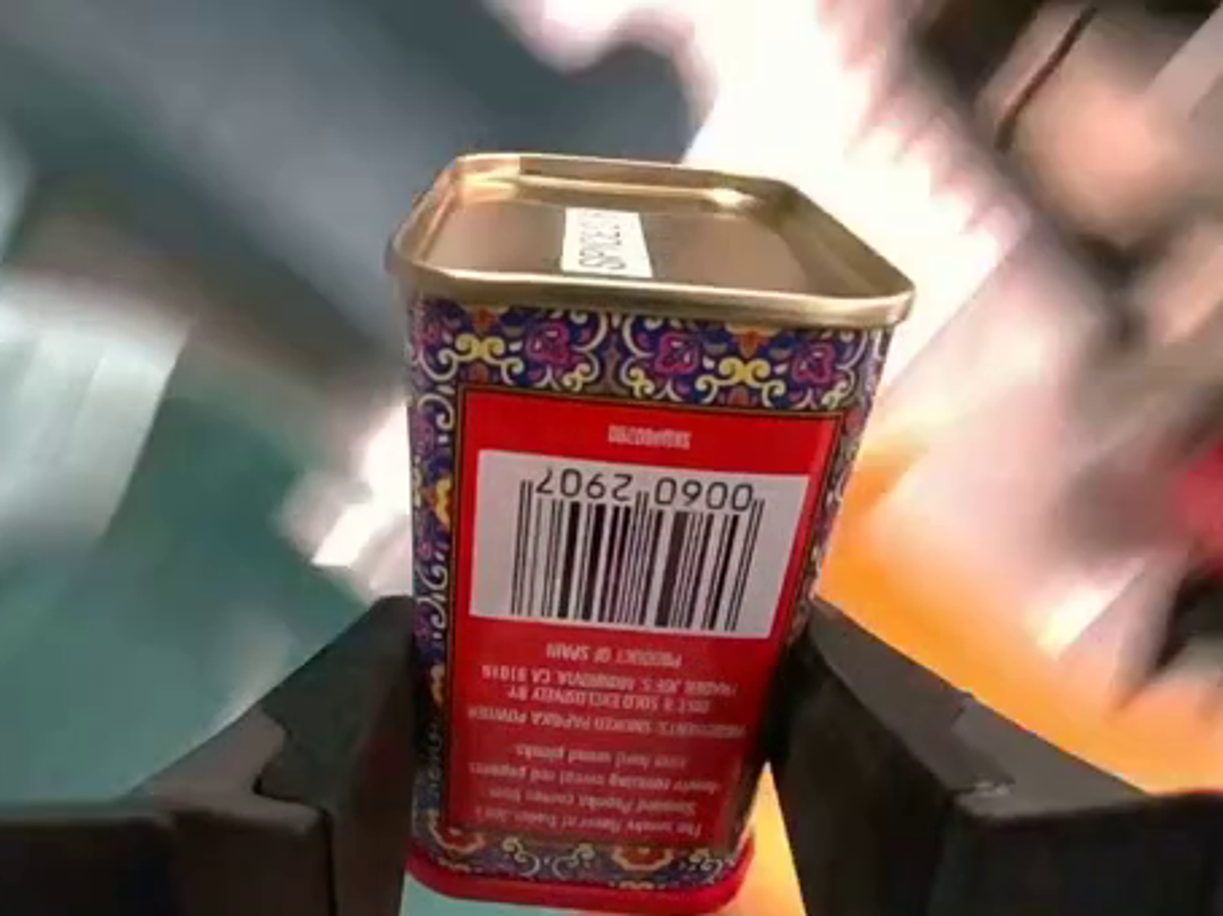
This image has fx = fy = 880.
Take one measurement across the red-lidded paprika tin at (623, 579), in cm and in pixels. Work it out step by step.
Real size ≈ 8.7 cm
Endpoints: (594, 906), (660, 166)
Size in the image = √((660 - 594)² + (906 - 166)²) = 743 px
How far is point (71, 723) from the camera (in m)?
0.29
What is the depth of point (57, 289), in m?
0.32
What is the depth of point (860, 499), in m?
0.36
